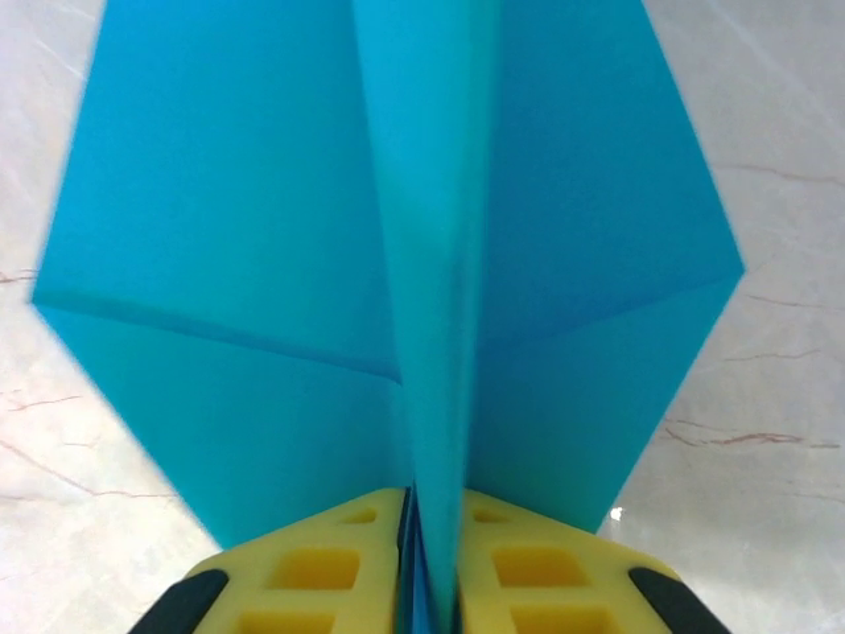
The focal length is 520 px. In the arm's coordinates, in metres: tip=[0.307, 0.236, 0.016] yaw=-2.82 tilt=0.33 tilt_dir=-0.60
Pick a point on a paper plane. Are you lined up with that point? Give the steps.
Paper plane: at (411, 264)
Where the gripper would land: (430, 496)
Gap right in the picture ≈ -0.002 m
Gap up in the picture ≈ 0.045 m
Picture right, in the arm's axes = (cos(yaw), sin(yaw)) = (cos(-2.82), sin(-2.82)) = (-0.949, -0.316)
Picture up, in the arm's axes = (-sin(yaw), cos(yaw)) = (0.316, -0.949)
Move = gap right × picture right + gap up × picture up = -0.002 × (-0.949, -0.316) + 0.045 × (0.316, -0.949) = (0.016, -0.042) m
Goal = tip + move = (0.307, 0.236) + (0.016, -0.042) = (0.323, 0.194) m
Length of the move = √(0.016² + (-0.042)²) = 0.045 m
Lined up (within 0.02 m)? 0.045 ≥ 0.02, so no
